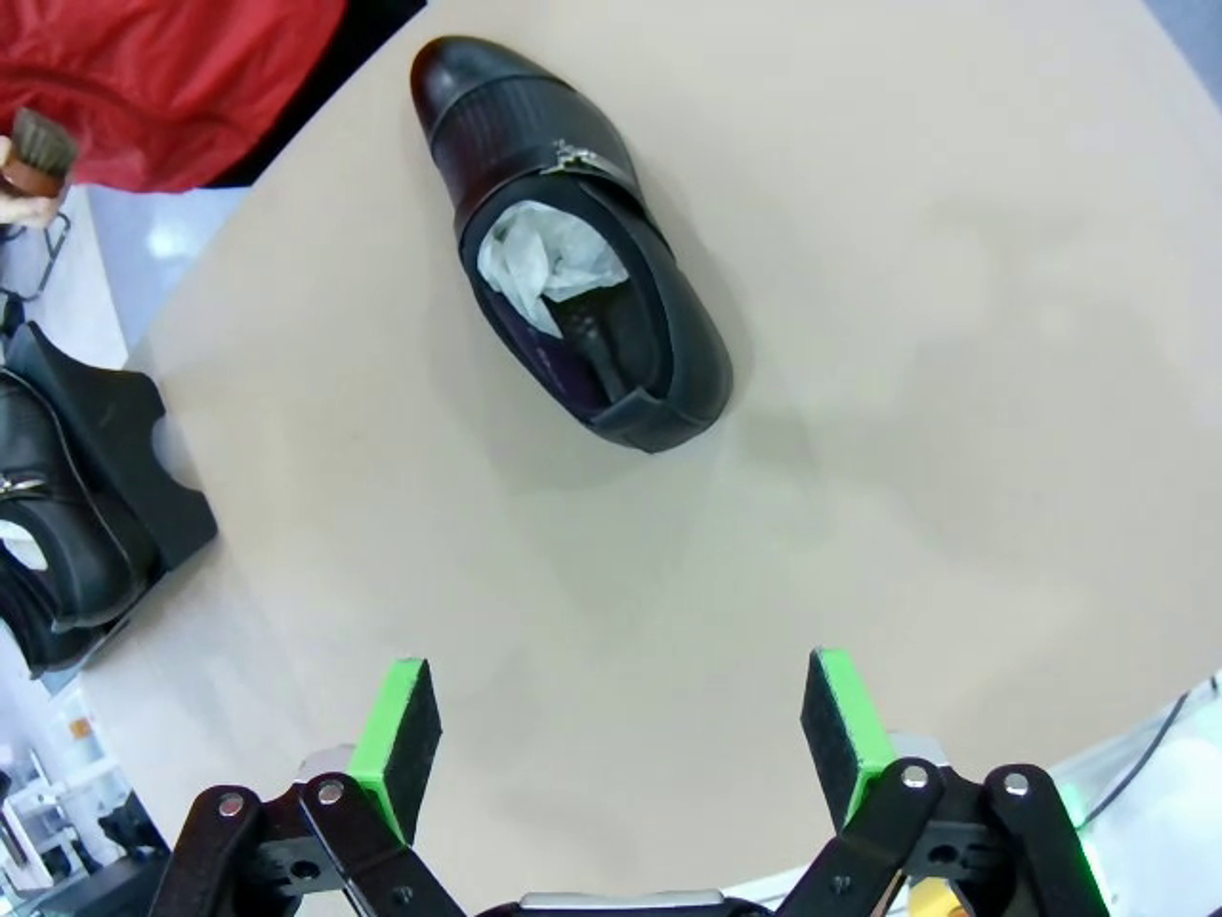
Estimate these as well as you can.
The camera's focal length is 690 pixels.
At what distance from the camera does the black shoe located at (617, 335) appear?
33.6 centimetres

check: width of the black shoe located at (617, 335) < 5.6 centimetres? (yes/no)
No

